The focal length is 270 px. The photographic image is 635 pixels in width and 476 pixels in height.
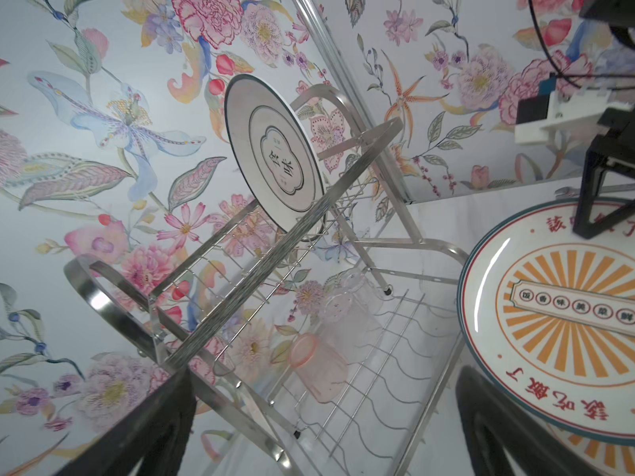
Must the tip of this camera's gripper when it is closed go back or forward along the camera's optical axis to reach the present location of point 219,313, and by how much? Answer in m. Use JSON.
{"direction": "forward", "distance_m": 0.087}

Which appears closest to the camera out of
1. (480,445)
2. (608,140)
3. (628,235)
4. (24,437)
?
(480,445)

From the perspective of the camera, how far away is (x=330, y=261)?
0.78 m

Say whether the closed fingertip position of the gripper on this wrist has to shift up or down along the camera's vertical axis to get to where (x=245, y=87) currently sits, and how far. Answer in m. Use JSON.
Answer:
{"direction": "up", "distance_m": 0.204}

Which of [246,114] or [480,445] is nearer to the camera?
[480,445]

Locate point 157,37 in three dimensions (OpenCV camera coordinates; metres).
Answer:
(-0.325, -0.381, 0.545)

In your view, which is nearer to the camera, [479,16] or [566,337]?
[566,337]

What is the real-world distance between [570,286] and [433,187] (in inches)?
24.99

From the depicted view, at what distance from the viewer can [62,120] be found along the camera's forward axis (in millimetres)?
467

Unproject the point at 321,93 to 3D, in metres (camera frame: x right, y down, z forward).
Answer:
(0.005, -0.175, 0.341)

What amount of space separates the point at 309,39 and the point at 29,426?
0.95 meters

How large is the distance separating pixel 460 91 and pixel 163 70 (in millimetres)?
664

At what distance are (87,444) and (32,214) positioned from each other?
0.37 m

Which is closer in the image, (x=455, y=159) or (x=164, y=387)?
(x=164, y=387)

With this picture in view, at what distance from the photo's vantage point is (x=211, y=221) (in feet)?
1.98

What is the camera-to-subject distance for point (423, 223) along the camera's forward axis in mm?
722

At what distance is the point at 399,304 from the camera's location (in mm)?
553

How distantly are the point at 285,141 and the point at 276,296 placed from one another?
17.75 inches

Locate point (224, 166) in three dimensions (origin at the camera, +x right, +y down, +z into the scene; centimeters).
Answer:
(-21.4, -15.5, 62.3)

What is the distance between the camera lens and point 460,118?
661mm

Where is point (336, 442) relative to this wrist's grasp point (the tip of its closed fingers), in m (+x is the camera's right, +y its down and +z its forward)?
(0.028, 0.243, 0.321)

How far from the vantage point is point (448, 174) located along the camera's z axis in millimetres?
784

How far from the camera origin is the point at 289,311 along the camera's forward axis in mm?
700

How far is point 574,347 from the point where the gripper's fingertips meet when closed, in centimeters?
27.2

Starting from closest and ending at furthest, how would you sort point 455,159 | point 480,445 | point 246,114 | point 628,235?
point 480,445 → point 628,235 → point 246,114 → point 455,159

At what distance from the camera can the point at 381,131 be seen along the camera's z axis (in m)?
0.32

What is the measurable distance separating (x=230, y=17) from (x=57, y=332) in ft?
2.27
